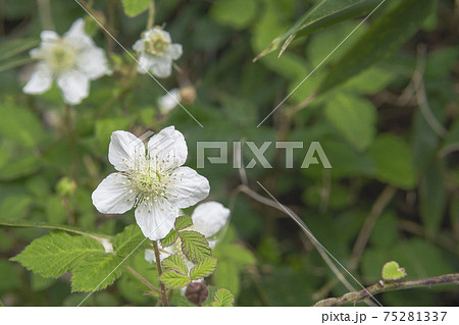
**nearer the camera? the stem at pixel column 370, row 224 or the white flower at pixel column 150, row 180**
Looks like the white flower.

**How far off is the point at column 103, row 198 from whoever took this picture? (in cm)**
About 27.1 cm.

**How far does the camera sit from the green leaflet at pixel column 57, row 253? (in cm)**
Estimated at 26.8 cm.

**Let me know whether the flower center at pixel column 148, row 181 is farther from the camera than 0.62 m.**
no

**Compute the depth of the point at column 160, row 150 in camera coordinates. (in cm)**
Approximately 27.7 cm.

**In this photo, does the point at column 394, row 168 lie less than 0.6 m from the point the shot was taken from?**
yes

